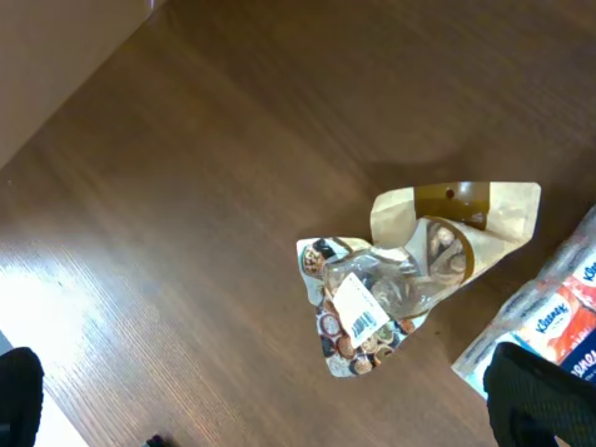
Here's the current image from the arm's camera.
Prompt: gripper aperture needed for the crumpled snack bag? (in cm)
Response: The true width of the crumpled snack bag is 10.5cm.

Prompt: If you measured the crumpled snack bag with a tape, what would you get along its longest side? (in cm)
Response: Lengthwise, the crumpled snack bag comes in at around 20.6cm.

